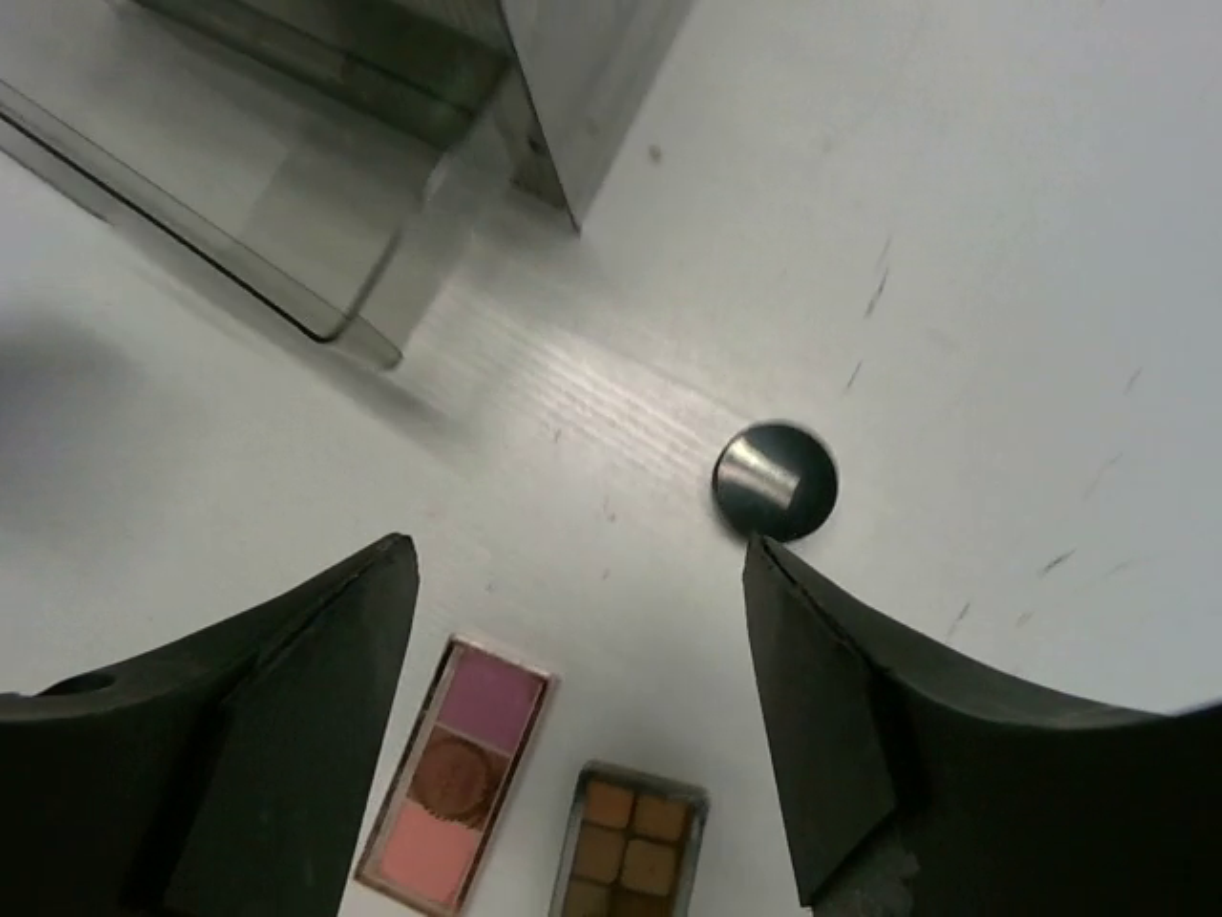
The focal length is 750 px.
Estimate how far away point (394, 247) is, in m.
0.221
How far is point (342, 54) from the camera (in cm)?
28.0
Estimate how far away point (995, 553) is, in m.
0.294
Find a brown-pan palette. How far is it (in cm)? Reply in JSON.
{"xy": [621, 841], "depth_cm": 29.1}
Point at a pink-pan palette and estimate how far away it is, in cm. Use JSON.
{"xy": [459, 774], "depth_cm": 30.0}
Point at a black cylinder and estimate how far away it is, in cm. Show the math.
Pixel: (776, 478)
Opposite edges: (715, 470), (837, 491)
Apparent size = √((837 - 715)² + (491 - 470)²) = 124 px
True size ≈ 4.8 cm
Distance from the camera = focal length · true size / apparent size = 750 · 4.8 / 124 = 29.0 cm
